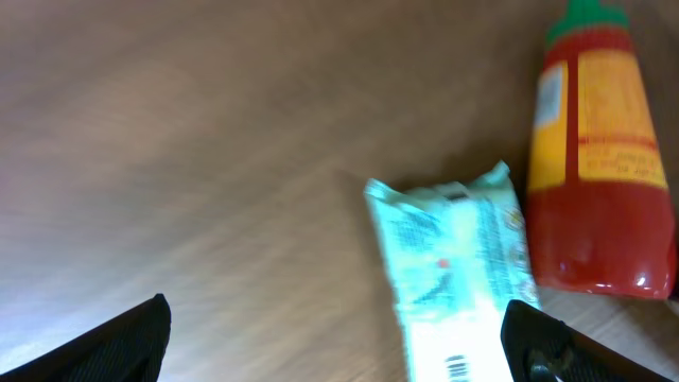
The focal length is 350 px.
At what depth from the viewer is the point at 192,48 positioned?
22.6 cm

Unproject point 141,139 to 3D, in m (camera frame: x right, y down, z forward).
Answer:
(-0.123, -0.032, 0.216)

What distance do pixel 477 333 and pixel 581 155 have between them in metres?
0.108

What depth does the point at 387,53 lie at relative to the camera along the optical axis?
0.753 feet

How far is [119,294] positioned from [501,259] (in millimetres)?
219

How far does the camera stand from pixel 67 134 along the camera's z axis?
0.704ft

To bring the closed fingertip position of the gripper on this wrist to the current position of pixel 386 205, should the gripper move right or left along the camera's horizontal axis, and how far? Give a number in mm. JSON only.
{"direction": "right", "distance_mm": 28}

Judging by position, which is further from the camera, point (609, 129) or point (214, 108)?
point (214, 108)

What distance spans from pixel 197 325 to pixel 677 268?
0.838 feet

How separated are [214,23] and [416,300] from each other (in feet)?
0.707

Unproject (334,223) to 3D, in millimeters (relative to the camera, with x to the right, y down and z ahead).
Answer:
(-1, 20, 212)

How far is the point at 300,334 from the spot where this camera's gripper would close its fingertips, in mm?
119

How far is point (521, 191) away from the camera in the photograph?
216 mm

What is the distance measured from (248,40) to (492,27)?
0.546 feet

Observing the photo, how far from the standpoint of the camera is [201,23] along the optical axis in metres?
0.229

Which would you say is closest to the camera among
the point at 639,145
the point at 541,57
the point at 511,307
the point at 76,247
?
the point at 511,307

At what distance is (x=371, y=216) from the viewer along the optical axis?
213 mm

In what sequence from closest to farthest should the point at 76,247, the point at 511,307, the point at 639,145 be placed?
1. the point at 511,307
2. the point at 639,145
3. the point at 76,247

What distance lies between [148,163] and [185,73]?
6.3cm

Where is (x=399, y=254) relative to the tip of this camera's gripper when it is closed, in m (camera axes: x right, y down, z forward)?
(0.034, 0.000, 0.091)

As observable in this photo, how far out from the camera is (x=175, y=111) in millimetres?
219

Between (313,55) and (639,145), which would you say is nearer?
(639,145)

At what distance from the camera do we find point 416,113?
0.224 metres

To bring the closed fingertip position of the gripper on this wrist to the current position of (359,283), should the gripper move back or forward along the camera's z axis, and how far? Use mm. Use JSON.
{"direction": "forward", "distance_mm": 112}

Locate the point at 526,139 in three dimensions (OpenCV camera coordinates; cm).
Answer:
(12.4, -3.3, 22.3)

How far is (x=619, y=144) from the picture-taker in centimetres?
17.4

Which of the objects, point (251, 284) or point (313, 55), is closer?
point (251, 284)
